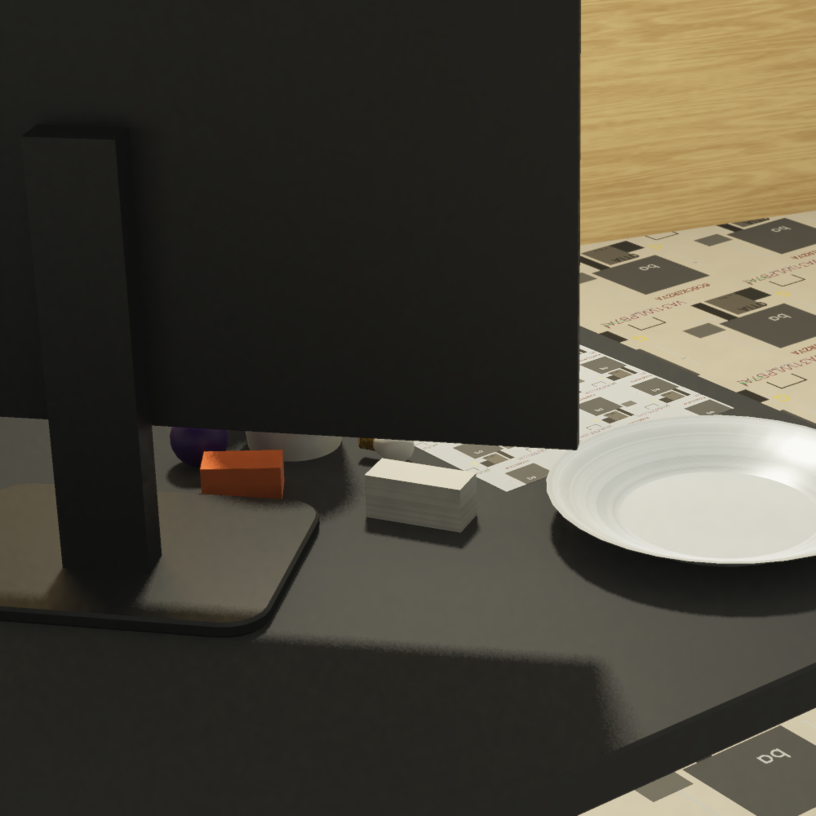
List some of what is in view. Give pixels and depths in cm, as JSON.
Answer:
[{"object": "block", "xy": [243, 473], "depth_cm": 146.6}]

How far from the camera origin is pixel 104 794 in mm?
1156

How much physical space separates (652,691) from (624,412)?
38.5 cm

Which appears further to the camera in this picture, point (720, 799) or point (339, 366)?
point (720, 799)

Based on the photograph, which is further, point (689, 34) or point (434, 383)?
point (689, 34)

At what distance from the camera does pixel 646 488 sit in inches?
57.71

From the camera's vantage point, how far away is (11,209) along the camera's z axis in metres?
1.31

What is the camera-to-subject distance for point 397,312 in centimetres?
128.9

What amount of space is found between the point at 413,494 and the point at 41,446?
292 millimetres

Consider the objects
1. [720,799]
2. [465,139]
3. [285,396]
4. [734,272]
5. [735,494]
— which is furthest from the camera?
[734,272]

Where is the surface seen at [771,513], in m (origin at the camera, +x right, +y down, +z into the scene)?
(0.229, 0.067, 1.427)

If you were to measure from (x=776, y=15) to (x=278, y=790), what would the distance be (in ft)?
10.66

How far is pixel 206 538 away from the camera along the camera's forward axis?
55.21 inches

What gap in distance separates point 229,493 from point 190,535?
0.236 ft

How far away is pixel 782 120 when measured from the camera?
4266 mm

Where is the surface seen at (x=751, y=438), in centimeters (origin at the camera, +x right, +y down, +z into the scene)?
(22.8, 2.0, 150.3)

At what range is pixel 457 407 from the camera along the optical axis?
1.30 m

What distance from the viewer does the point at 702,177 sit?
13.950 ft
